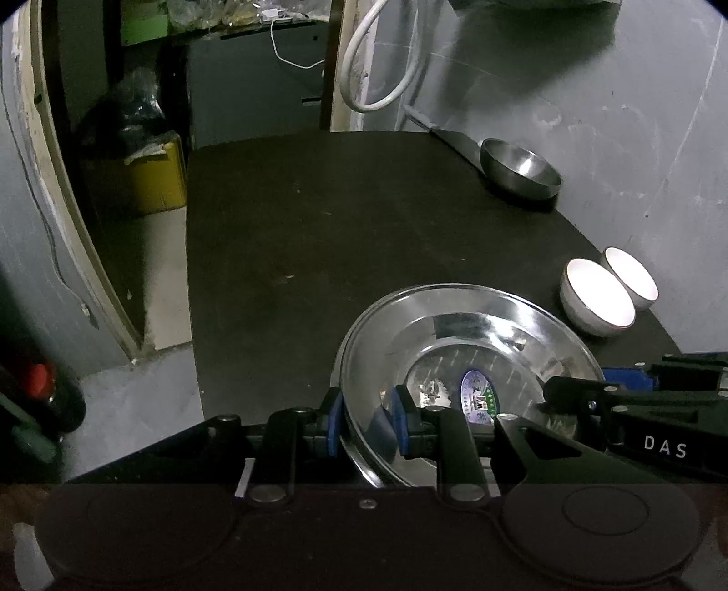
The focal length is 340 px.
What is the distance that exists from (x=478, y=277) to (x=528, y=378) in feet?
0.422

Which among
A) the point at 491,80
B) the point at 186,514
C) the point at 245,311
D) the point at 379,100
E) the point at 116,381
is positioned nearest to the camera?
the point at 186,514

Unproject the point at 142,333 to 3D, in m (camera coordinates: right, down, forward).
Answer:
(-0.806, 0.075, 1.011)

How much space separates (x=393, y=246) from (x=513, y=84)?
39.2cm

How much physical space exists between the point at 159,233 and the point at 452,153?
143.8cm

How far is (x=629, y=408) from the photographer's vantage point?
111 millimetres

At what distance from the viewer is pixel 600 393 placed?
5.30 inches

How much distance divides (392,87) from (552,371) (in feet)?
2.421

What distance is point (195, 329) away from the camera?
22.3 centimetres

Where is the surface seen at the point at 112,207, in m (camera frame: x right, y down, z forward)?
(-1.286, -0.523, 1.276)

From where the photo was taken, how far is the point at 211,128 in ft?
2.949

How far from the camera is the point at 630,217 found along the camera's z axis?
1.086 ft

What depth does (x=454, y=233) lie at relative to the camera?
341mm

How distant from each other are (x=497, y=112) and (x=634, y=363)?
45.2cm

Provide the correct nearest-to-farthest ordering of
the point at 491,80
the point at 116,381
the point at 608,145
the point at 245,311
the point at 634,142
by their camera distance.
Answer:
the point at 245,311, the point at 634,142, the point at 608,145, the point at 491,80, the point at 116,381

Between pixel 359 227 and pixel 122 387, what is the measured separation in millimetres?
1050

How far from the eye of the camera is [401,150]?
46.5 cm

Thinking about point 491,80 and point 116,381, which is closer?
point 491,80

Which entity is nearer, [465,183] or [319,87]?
[465,183]

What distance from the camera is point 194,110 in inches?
32.31

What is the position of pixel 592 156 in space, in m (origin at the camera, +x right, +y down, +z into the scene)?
(0.303, -0.214, 0.355)

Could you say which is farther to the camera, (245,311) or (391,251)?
(391,251)

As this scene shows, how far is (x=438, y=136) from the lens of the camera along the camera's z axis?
0.528 m
